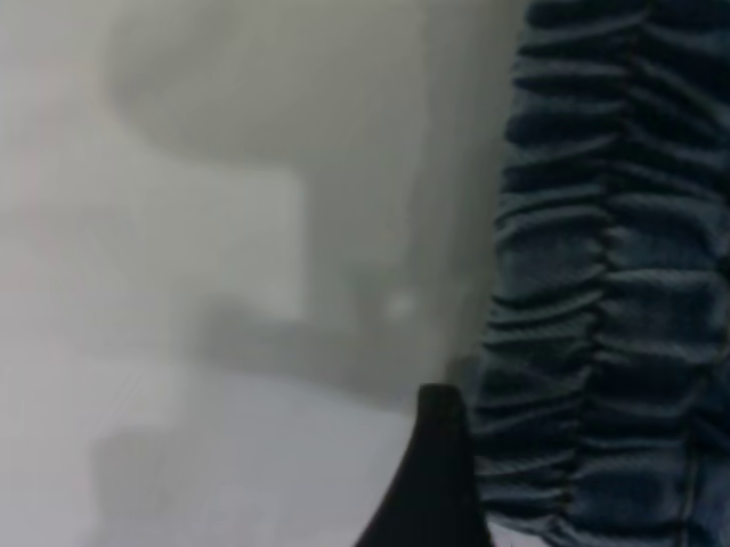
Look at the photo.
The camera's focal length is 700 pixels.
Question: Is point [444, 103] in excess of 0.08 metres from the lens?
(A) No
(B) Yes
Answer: (B) Yes

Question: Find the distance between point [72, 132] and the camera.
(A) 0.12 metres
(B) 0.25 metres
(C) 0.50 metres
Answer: (A) 0.12 metres

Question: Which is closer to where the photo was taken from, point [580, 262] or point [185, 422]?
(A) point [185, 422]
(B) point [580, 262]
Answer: (B) point [580, 262]

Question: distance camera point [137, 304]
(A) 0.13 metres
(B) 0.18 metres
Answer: (A) 0.13 metres

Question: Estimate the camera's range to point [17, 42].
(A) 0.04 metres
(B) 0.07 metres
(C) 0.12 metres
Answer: (C) 0.12 metres

